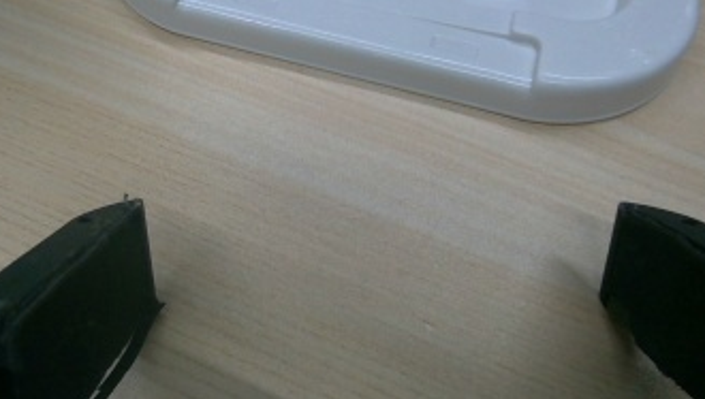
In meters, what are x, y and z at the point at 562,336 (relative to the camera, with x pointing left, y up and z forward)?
(-0.042, -0.027, 0.096)

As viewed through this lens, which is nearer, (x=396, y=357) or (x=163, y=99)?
(x=396, y=357)

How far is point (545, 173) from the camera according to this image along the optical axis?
11.2 cm

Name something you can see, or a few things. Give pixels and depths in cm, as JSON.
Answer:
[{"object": "flat white plastic lid", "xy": [417, 26], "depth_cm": 11.7}]

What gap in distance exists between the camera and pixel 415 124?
11.7 cm

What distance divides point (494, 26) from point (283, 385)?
9.8 cm

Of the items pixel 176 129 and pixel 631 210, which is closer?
pixel 631 210

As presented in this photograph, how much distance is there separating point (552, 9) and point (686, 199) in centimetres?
5.9

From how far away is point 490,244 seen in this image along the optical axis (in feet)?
0.340

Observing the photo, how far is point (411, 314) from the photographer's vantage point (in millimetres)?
97

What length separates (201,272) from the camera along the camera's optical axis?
3.89 inches

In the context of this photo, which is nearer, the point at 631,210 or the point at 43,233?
the point at 631,210

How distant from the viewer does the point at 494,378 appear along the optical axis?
0.092 metres

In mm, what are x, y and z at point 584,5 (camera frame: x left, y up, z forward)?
(-64, 54, 128)

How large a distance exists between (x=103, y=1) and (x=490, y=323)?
0.451 feet

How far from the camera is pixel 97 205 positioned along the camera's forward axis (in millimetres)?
104

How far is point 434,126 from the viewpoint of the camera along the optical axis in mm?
117

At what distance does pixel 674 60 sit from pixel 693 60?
0.074ft
